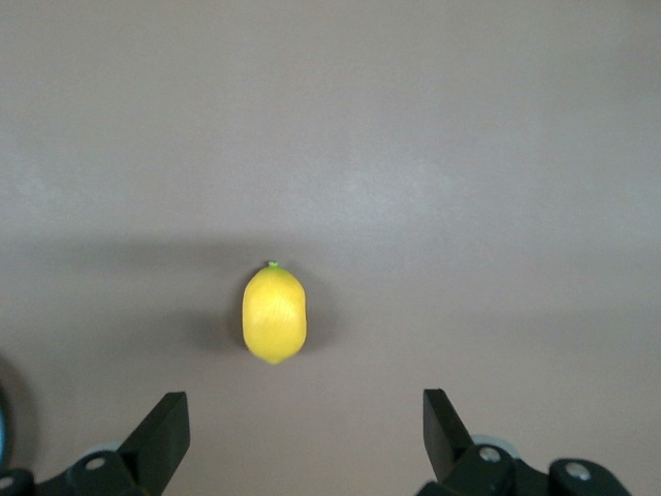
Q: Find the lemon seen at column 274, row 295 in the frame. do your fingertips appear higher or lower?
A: lower
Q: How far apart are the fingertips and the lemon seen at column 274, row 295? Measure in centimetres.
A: 19.3 cm
